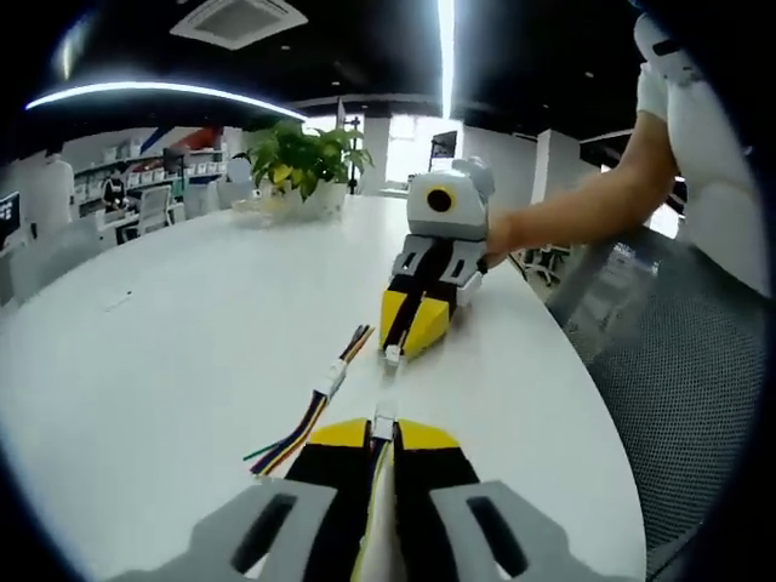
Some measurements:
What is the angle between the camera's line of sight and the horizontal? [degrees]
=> Roughly 25°.
